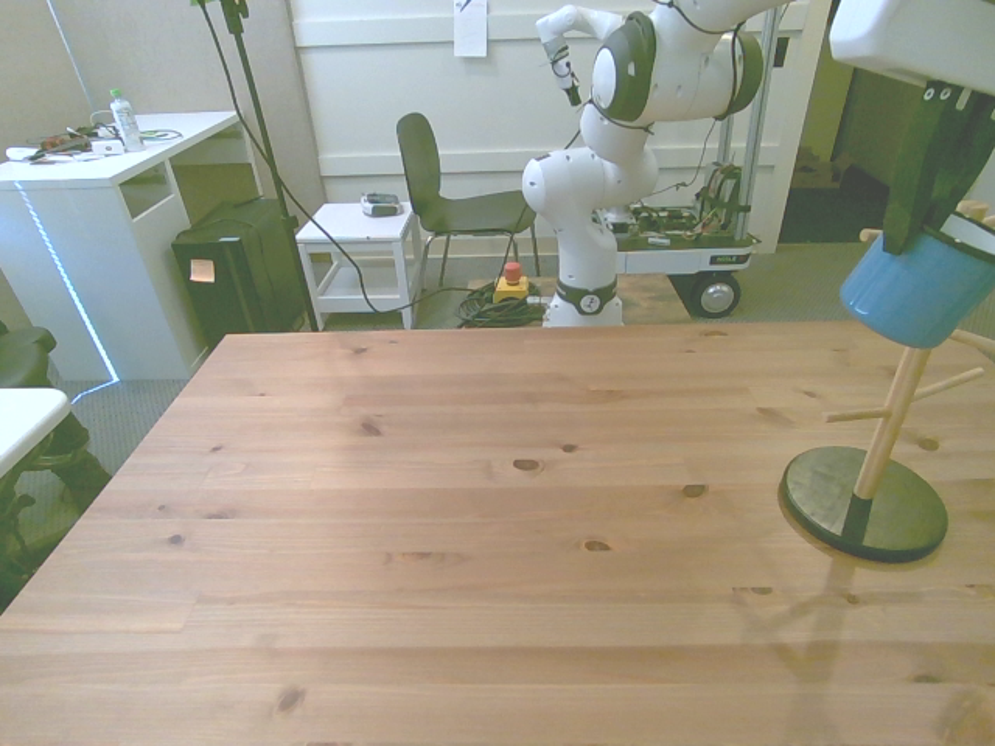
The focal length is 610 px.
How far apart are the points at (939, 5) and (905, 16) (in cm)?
2.1
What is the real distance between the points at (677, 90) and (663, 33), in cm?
6.5
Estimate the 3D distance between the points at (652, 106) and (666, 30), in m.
0.082
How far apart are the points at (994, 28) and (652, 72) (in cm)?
41.7
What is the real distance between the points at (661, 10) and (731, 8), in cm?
10.5
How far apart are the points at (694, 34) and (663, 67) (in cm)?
4.6
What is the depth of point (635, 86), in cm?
72.7
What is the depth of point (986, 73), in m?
0.359
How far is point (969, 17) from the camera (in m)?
0.344
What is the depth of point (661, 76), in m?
0.726
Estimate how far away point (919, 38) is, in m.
0.343
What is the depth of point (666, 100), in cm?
74.7
